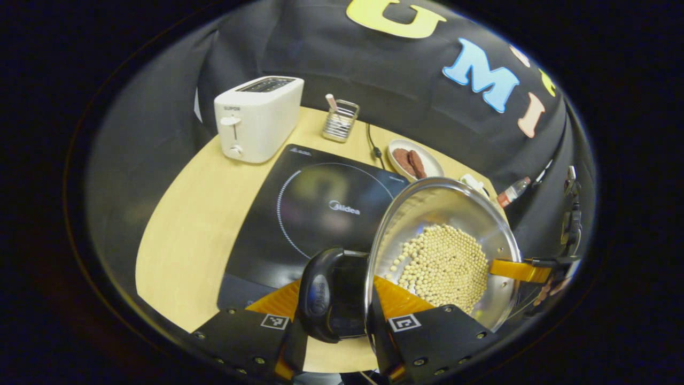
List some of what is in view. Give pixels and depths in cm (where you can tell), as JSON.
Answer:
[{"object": "pale wood-grain tabletop", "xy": [197, 214], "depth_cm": 20.5}, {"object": "small wire basket", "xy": [340, 120]}, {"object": "boxy white toaster", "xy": [256, 117], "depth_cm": 21.2}]

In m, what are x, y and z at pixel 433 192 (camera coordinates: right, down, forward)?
(0.118, -0.005, 0.196)

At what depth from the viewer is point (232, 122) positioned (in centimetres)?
20.5

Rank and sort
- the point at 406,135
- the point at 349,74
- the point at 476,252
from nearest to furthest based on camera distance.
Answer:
1. the point at 476,252
2. the point at 349,74
3. the point at 406,135

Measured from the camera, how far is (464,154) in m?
0.552

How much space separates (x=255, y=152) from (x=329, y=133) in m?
0.181

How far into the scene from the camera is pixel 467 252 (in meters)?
0.204

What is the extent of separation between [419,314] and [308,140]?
40.0cm

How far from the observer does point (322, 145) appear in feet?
1.227

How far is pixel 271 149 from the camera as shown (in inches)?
11.55

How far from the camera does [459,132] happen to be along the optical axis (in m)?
0.479

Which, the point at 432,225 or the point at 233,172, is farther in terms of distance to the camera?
the point at 233,172

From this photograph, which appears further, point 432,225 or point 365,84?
point 365,84

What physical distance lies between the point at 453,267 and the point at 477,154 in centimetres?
63.3

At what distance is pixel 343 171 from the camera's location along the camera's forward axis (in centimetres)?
28.4

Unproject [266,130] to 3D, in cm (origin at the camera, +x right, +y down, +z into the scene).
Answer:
(-12.4, -12.3, 24.5)

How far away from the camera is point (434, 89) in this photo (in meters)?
0.366

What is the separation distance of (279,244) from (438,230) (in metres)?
0.217
